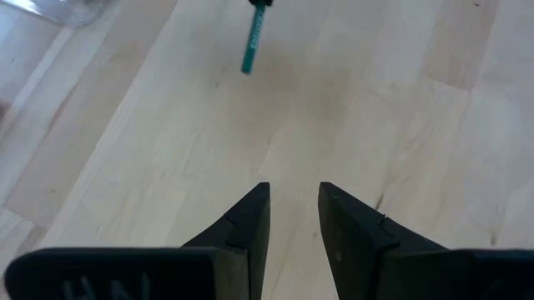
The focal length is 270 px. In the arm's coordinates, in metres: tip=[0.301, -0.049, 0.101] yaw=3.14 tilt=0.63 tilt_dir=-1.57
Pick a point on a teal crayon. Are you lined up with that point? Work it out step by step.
Teal crayon: pixel (252, 41)
Where the gripper would land if lowered straight down: (283, 215)
Gap right in the picture ≈ -0.024 m
Gap up in the picture ≈ 0.133 m
Picture right, in the arm's axes = (cos(yaw), sin(yaw)) = (cos(3.14), sin(3.14)) = (-1.000, 0.002)
Picture up, in the arm's axes = (-sin(yaw), cos(yaw)) = (-0.002, -1.000)
Move = gap right × picture right + gap up × picture up = -0.024 × (-1.000, 0.002) + 0.133 × (-0.002, -1.000) = (0.024, -0.133) m
New position = tip + move = (0.301, -0.049) + (0.024, -0.133) = (0.325, -0.182) m
Length of the move = √(0.024² + (-0.133)²) = 0.135 m
Lined up (within 0.02 m)? 0.135 ≥ 0.02, so no
